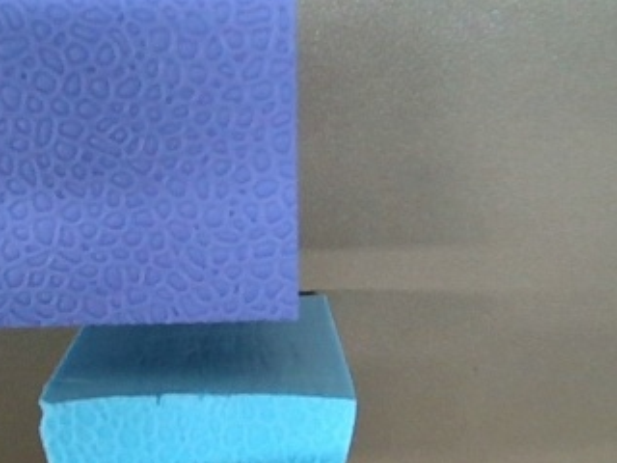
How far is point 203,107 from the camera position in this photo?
0.12 metres

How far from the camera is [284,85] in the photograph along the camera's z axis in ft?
0.38

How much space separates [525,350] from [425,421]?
0.03 meters

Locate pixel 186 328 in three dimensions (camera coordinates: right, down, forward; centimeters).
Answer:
(-2.6, 2.0, 15.3)

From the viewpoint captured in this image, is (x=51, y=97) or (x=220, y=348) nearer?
(x=51, y=97)

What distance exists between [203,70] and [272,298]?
40mm

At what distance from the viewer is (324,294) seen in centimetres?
19.5

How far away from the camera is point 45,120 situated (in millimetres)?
117

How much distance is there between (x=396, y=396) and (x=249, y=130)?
0.363 ft

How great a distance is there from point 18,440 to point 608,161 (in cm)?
17.3

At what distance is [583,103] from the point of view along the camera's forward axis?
7.26 inches

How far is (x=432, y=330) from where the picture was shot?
0.655 ft

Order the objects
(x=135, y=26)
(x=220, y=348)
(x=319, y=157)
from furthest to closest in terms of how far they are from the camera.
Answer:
(x=319, y=157) → (x=220, y=348) → (x=135, y=26)

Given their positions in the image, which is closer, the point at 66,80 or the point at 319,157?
the point at 66,80

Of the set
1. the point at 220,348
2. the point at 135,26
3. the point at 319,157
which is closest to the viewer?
the point at 135,26

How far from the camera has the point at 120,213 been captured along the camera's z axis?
122 mm

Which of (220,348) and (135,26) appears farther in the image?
(220,348)

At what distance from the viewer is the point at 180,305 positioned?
0.13 meters

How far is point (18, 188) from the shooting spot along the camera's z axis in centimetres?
12.0

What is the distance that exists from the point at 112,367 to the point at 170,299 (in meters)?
0.02

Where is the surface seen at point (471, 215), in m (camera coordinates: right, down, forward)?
(0.040, -0.004, 0.191)

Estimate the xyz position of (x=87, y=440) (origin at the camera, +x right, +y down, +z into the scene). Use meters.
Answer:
(-0.039, 0.037, 0.128)

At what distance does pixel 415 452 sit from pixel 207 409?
0.329ft
